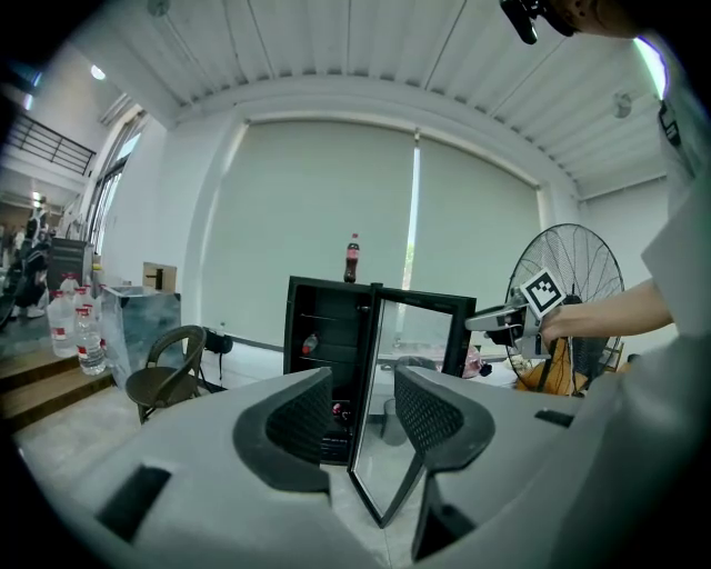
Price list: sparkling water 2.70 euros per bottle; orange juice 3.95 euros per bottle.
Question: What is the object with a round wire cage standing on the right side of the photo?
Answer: It is a large black electric fan.

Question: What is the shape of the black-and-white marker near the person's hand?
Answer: The marker is square.

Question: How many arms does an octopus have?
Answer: Eight arms

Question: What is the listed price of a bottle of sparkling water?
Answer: 2.70 euros

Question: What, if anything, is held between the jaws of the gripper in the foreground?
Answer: The gripper in the foreground is not holding anything between its jaws.

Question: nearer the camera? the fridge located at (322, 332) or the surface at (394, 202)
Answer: The fridge located at (322, 332)

